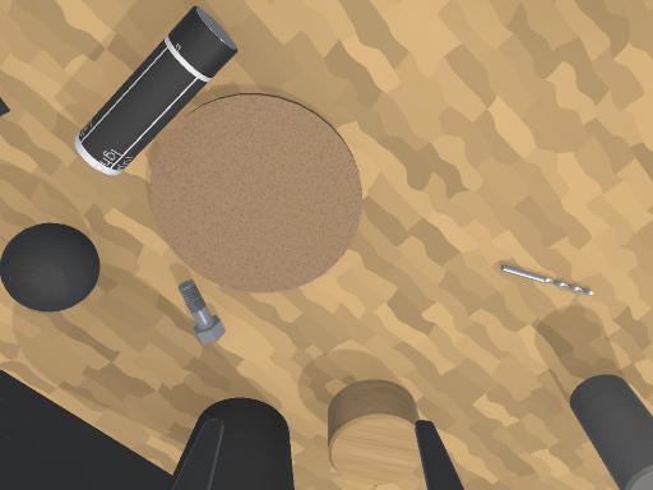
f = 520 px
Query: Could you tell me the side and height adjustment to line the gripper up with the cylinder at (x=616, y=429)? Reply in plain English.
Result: The move is 13.8 cm right and 8.9 cm down.
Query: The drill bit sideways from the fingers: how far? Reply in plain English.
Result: Best guess: 10.5 cm right.
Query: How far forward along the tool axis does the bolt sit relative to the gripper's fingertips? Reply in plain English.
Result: 10.9 cm forward.
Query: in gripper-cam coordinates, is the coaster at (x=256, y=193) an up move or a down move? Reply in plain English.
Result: Looks like up.
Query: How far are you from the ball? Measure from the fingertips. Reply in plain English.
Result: It's 13.5 cm.
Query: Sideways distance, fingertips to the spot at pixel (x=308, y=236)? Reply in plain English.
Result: Roughly 0.6 cm left for the spot at pixel (x=308, y=236).
